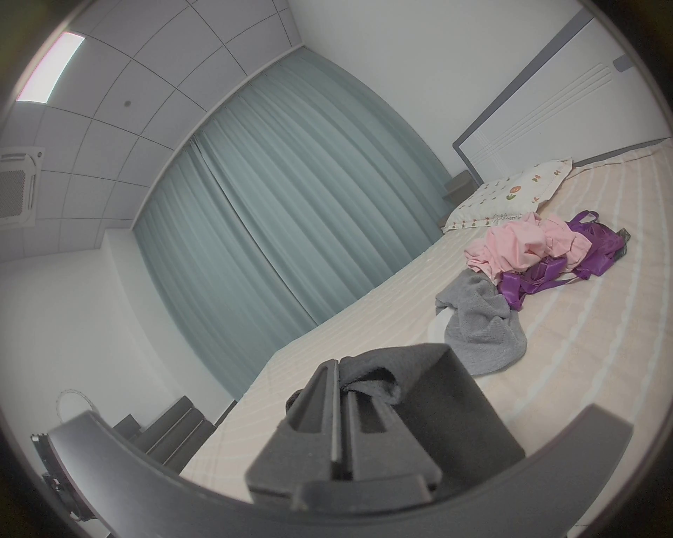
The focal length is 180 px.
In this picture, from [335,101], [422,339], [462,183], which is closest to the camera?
[422,339]

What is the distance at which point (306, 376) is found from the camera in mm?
636

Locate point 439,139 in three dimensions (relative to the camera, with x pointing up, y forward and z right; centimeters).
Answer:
(98.6, 108.3, 79.1)

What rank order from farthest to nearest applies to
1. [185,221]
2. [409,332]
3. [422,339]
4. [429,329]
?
[185,221] → [409,332] → [422,339] → [429,329]

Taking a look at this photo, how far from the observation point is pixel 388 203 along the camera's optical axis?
1371mm

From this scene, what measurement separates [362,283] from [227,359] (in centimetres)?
172.6

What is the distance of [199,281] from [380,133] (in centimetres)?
225.6

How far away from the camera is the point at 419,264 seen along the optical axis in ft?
3.088

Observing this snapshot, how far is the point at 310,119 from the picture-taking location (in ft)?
4.383

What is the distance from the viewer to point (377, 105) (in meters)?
1.263

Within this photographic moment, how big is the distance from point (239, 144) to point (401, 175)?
61.06 inches

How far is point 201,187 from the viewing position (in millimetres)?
1522

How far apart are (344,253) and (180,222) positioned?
1.849 meters

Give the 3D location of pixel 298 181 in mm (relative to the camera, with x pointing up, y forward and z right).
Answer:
(736, 1417, -310)

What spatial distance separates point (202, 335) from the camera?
1748 millimetres

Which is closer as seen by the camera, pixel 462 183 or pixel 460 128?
pixel 460 128

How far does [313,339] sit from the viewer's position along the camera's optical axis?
102.5cm

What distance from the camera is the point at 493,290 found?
265mm

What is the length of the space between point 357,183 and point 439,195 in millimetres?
706

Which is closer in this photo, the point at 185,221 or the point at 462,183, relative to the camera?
the point at 462,183

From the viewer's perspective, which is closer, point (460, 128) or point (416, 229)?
point (460, 128)

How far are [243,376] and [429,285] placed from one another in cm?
213.8

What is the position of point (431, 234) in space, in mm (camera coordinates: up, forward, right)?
(284, 1369, 784)
